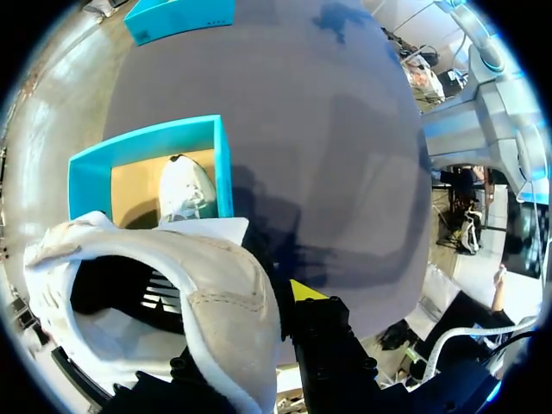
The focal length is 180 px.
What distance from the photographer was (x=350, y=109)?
0.378 m

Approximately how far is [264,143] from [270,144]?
1.2 centimetres

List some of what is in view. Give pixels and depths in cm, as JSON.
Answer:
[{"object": "box", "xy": [222, 164], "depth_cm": 22.1}]

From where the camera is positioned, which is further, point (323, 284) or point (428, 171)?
point (428, 171)

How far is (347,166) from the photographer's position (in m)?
0.386

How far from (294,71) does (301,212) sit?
34.5 centimetres

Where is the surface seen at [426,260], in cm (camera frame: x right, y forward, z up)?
(55.9, 47.9, -18.2)

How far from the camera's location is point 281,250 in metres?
0.373

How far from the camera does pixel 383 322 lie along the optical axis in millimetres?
462

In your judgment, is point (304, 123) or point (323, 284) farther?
point (323, 284)

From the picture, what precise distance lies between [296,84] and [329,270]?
44.6 centimetres

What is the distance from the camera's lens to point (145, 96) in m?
0.287

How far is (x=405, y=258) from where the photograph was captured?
449mm

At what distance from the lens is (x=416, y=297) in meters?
0.489

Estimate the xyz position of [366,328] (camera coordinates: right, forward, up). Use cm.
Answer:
(29.7, 44.7, -37.8)

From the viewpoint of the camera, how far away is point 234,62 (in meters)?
0.319

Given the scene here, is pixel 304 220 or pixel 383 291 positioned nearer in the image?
pixel 304 220
